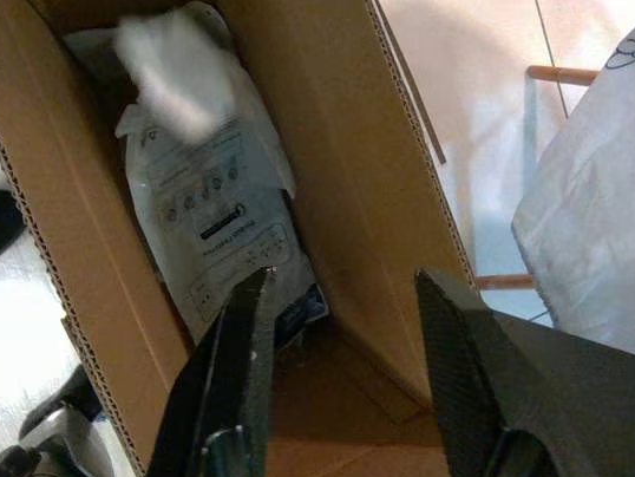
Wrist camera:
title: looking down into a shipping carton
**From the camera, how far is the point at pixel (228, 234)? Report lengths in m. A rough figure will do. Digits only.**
0.53

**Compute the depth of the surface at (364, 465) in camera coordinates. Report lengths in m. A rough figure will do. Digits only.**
0.35

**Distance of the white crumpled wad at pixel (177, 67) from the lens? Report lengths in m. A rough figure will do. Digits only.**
0.44

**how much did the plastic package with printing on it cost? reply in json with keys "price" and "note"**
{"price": null, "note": "can't tell the price from the photo"}

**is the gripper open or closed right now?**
it's open, with a wide gap between the two fingers.

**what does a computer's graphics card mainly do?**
renders images for the display

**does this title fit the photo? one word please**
yes

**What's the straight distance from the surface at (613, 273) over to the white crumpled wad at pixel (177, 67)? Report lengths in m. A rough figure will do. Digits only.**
0.46

